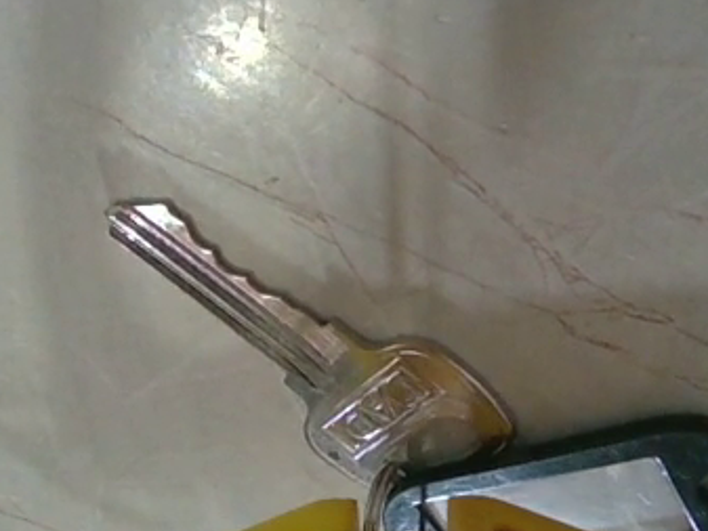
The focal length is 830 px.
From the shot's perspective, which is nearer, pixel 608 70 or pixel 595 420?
pixel 608 70

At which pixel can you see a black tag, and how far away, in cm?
[597,487], 9.7 cm

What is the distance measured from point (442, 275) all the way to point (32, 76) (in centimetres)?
4.8

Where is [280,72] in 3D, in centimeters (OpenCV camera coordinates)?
(-0.7, -1.9, 7.9)

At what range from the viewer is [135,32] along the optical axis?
3.19 inches

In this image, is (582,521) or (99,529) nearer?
(582,521)

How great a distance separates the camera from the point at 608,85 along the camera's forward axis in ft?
0.230

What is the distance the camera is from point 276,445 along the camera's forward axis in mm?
111

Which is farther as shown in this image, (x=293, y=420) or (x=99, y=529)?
(x=99, y=529)

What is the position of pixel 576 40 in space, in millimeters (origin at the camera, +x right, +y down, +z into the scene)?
(19, -19, 69)

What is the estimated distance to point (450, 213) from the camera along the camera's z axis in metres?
0.082

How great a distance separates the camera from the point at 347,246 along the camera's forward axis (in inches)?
3.49

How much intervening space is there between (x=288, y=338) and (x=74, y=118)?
0.035m

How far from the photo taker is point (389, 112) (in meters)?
0.078

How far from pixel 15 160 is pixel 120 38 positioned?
0.023 meters

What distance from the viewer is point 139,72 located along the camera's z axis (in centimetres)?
8.4

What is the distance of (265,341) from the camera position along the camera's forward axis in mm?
100

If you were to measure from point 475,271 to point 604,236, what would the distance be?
0.54 inches
